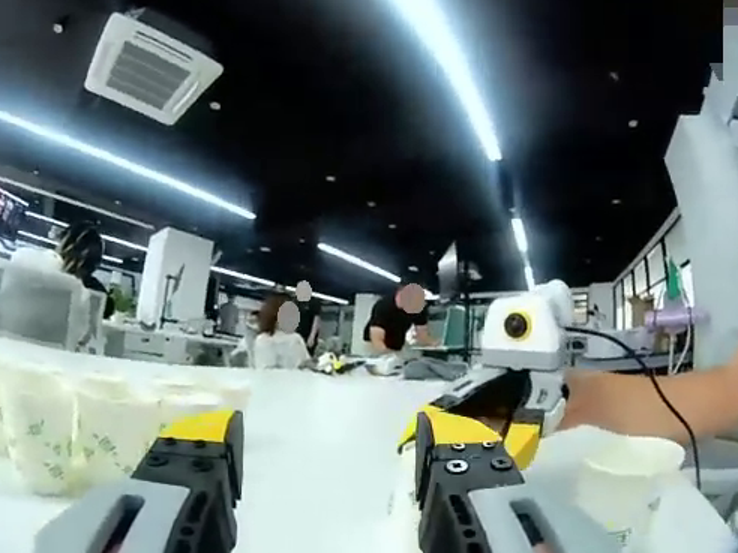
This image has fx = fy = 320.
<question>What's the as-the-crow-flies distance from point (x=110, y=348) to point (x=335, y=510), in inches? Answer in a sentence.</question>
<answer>Point (x=335, y=510) lies at a distance from point (x=110, y=348) of about 103 inches.</answer>
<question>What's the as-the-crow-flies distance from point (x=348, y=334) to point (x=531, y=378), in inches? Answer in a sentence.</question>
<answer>Point (x=531, y=378) lies at a distance from point (x=348, y=334) of about 210 inches.</answer>
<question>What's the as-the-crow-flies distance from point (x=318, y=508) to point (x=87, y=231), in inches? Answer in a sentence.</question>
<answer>Point (x=87, y=231) lies at a distance from point (x=318, y=508) of about 53 inches.</answer>
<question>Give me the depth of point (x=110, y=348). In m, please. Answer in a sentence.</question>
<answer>The camera is separated from point (x=110, y=348) by 1.85 metres.</answer>
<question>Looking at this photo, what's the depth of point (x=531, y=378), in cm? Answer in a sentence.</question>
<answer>Seen from the camera, point (x=531, y=378) lies at a depth of 23 centimetres.</answer>
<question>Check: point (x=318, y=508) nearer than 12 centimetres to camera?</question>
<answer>No</answer>
